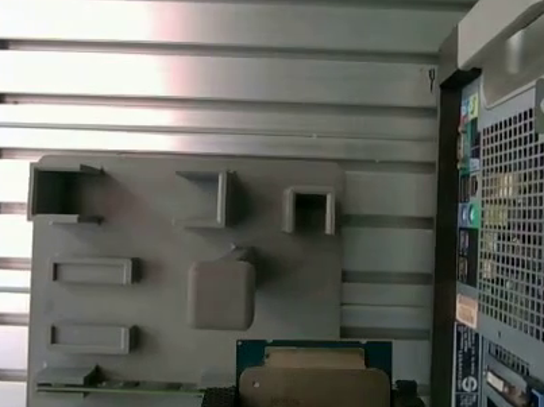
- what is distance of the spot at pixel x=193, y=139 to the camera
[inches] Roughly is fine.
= 15
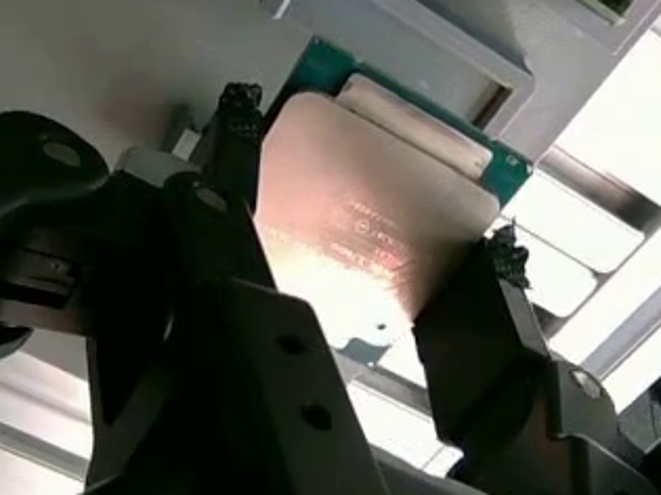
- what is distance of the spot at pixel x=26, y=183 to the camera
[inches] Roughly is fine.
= 4
